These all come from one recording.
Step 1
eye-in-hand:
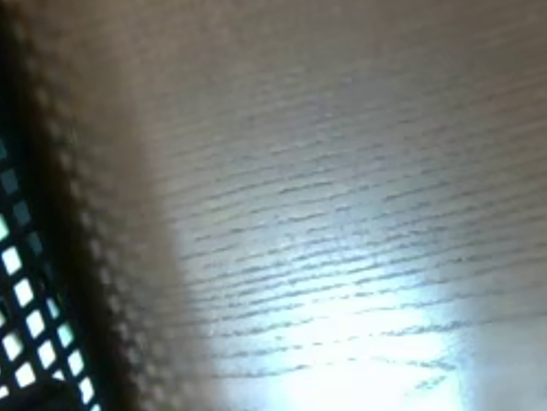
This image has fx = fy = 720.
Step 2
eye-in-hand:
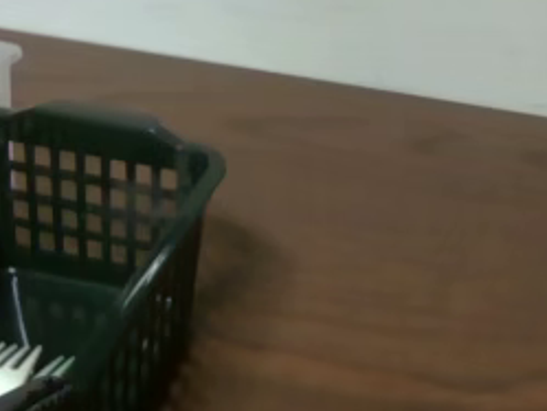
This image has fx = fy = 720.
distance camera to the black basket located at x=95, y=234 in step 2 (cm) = 36
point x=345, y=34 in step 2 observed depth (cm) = 58
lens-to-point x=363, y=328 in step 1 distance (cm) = 29
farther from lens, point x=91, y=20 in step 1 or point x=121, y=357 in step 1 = point x=121, y=357 in step 1
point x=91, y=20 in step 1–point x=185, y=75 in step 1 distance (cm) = 4
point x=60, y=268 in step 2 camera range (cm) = 38
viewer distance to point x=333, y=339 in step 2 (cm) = 35
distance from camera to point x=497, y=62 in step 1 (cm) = 24
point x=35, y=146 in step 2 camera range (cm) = 35
